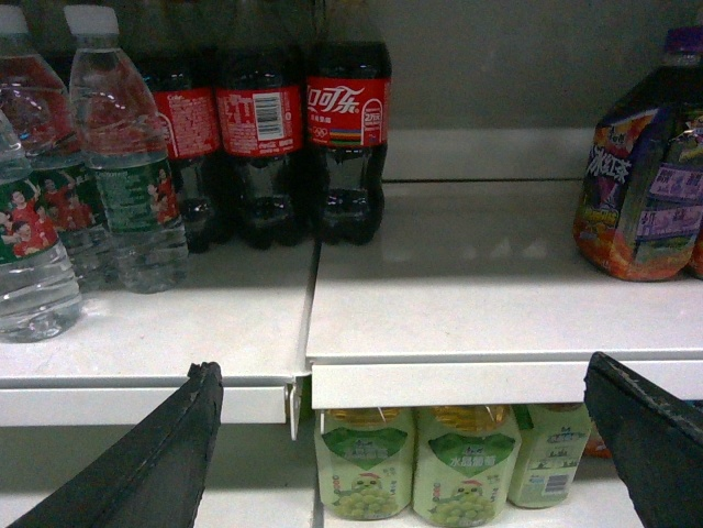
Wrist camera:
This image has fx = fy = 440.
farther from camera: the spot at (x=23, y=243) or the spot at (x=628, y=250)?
The spot at (x=628, y=250).

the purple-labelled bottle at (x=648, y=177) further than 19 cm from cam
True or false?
True.

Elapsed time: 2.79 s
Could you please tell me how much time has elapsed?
2.79 s

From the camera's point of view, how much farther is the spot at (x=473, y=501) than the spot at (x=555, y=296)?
6.4 cm.

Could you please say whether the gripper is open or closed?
The gripper is open, with its two fingers spread wide apart.

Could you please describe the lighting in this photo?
The lighting is rather dim, especially towards the back of the shelves.

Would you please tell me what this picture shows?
The picture shows white store-style shelves holding clear bottles with green and red labels, dark cola bottles with red labels, purple-labelled drinks and, on the lower shelf, pale green grape drinks, with two dark gripper fingers in the foreground.

